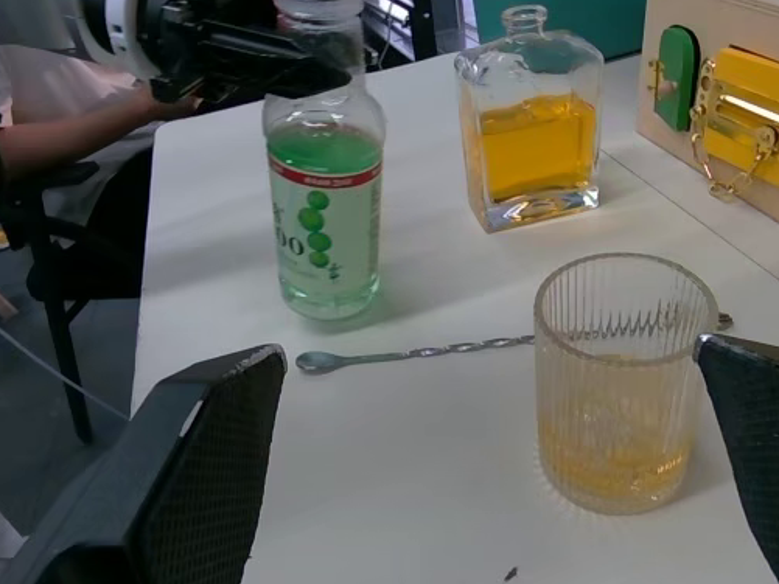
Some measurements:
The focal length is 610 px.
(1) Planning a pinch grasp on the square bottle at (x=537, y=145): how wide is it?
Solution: I'd put it at 3.7 inches.
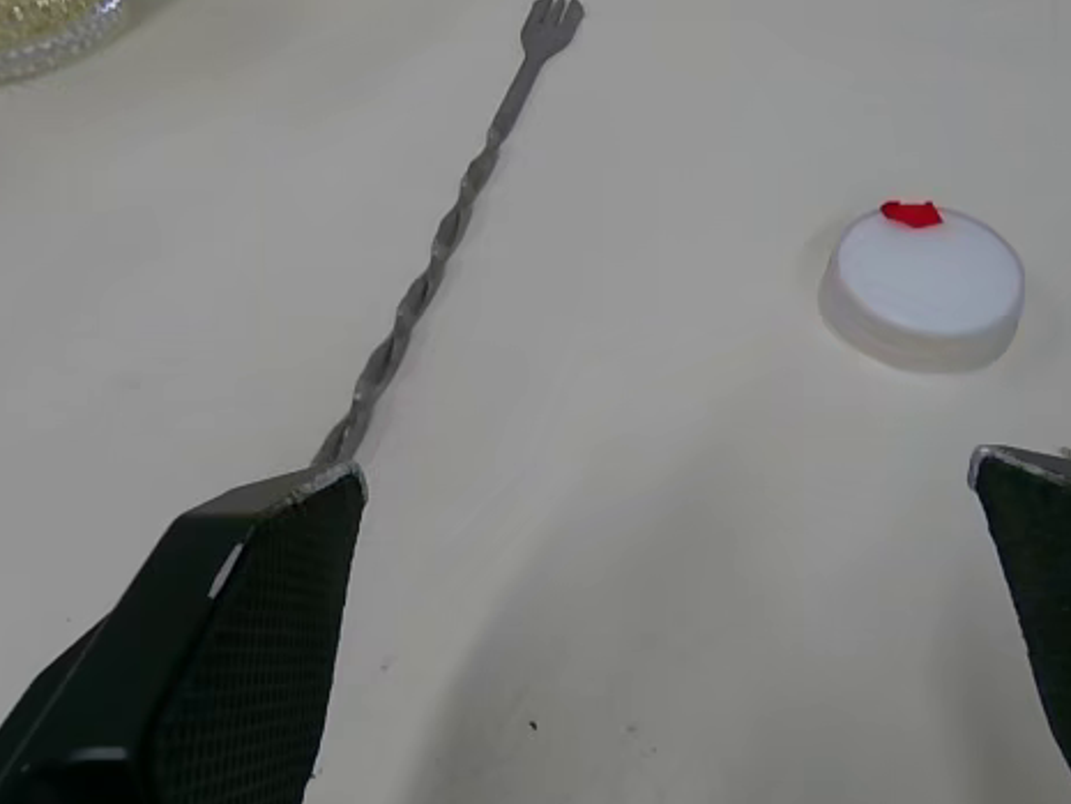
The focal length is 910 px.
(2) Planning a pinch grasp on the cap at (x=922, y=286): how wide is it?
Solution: I'd put it at 1.5 inches.
